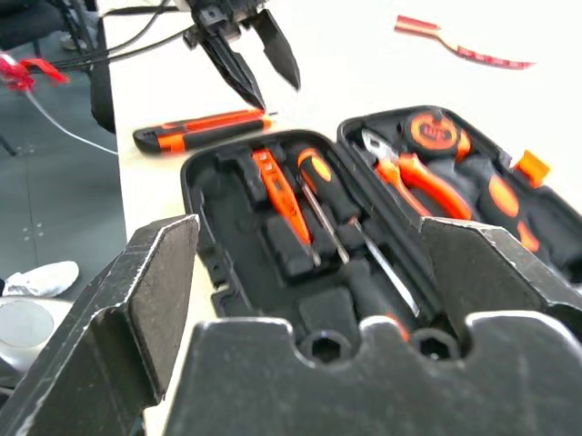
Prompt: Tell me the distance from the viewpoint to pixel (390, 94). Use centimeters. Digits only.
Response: 40.3

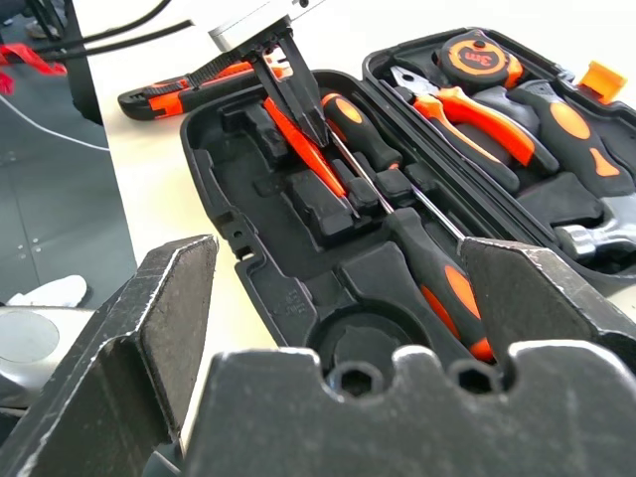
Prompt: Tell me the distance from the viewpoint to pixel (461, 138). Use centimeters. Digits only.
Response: 24.9

